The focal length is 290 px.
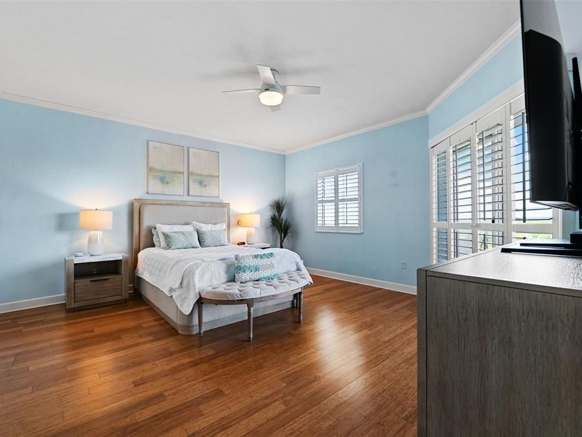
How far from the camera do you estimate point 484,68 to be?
2735mm

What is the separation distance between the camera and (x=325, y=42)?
249 centimetres

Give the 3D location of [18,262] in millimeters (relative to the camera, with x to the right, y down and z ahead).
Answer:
(-3368, 542, 3522)

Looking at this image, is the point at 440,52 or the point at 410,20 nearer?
the point at 410,20

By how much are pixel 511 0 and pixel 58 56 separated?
3.77 metres

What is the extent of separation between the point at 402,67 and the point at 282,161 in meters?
3.78

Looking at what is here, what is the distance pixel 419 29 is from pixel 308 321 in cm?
291

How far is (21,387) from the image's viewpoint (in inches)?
75.3

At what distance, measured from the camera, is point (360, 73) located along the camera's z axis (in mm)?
3016

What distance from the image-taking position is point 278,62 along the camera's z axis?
2.79 metres

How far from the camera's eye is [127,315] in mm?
3347

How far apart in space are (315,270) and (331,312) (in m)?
2.33

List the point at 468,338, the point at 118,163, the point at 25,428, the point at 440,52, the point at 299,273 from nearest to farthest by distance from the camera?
the point at 468,338, the point at 25,428, the point at 440,52, the point at 299,273, the point at 118,163

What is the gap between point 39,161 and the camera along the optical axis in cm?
367

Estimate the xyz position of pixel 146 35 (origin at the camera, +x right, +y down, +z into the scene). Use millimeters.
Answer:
(-1206, -1522, 2382)

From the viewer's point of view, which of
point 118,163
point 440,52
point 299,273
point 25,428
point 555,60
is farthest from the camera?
point 118,163

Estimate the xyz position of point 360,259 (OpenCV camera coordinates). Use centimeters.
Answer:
(120, 70, 494)

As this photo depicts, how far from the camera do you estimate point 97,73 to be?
2987 millimetres

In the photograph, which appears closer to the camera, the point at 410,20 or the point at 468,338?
the point at 468,338

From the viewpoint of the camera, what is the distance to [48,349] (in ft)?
8.11

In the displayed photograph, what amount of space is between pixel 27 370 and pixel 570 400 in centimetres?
305

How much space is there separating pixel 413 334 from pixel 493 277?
8.35 ft

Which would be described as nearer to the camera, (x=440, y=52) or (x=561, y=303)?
(x=561, y=303)
